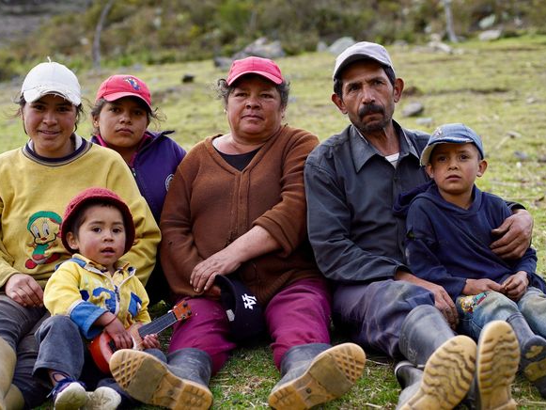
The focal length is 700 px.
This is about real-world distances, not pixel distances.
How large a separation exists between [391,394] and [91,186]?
78.4 inches

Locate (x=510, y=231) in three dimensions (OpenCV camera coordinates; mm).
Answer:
(1240, 140, 3680)

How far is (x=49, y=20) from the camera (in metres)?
38.1

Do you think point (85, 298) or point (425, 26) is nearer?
point (85, 298)

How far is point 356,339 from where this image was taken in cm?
374

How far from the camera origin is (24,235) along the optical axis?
3.82 metres

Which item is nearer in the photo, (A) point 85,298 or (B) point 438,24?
(A) point 85,298

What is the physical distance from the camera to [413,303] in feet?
10.8

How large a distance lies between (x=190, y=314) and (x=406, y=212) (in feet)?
4.28

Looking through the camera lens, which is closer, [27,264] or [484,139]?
[27,264]

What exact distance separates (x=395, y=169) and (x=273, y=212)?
2.44 ft

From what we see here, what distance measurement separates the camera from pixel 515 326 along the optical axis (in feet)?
10.3

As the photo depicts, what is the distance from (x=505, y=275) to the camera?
3.67m

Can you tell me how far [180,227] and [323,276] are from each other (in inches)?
35.1

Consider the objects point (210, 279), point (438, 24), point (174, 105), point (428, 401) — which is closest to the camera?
point (428, 401)

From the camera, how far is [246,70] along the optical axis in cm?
406

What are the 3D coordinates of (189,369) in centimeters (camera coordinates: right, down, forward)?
(-39, 76, 322)

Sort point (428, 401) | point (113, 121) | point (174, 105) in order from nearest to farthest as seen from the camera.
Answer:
point (428, 401), point (113, 121), point (174, 105)

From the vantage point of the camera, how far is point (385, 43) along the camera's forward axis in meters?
21.8

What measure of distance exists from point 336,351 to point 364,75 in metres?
1.80

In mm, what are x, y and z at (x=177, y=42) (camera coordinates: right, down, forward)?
(-3836, -6487, 27897)

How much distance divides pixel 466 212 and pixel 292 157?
1.05 metres

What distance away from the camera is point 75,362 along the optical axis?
3040 millimetres
